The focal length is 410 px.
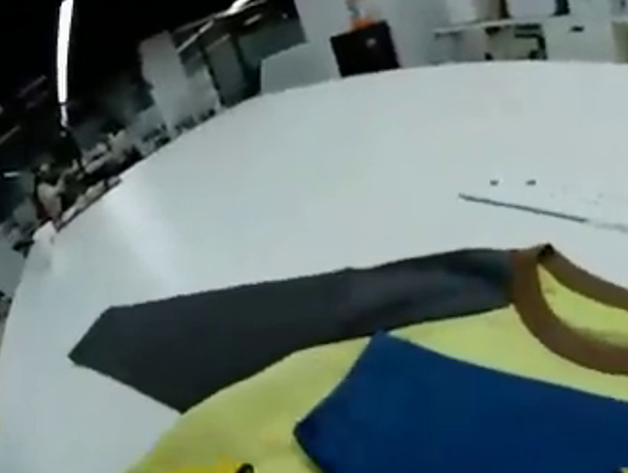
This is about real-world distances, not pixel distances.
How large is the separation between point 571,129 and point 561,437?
38.8 centimetres

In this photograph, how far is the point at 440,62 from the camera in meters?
2.562

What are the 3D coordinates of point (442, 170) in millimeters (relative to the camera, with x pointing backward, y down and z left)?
(-407, -71, -131)

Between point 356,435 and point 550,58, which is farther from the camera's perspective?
point 550,58

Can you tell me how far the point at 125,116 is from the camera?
4.975 m

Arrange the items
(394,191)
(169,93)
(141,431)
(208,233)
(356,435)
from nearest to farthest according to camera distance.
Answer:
1. (356,435)
2. (141,431)
3. (394,191)
4. (208,233)
5. (169,93)

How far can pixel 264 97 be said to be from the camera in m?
1.664

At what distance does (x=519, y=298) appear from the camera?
21.1cm

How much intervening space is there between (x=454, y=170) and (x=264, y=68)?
1529 mm

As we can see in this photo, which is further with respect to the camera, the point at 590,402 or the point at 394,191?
the point at 394,191

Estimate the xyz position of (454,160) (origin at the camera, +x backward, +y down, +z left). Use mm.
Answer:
(-421, -85, -149)

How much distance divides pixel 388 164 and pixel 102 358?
1.255 feet

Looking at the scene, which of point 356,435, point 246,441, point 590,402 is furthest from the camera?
point 246,441

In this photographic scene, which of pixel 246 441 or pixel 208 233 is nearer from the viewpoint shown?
pixel 246 441

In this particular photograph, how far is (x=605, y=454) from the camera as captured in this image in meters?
0.115

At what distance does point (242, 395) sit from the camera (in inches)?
8.80

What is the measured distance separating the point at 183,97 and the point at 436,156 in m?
5.693

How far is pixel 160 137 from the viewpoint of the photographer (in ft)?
17.287

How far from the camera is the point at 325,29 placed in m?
2.824

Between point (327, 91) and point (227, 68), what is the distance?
195.60 inches

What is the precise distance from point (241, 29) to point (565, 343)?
6042 millimetres

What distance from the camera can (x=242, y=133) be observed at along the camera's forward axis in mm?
1041

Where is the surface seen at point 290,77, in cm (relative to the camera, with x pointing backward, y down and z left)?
(-164.9, -66.9, 12.6)
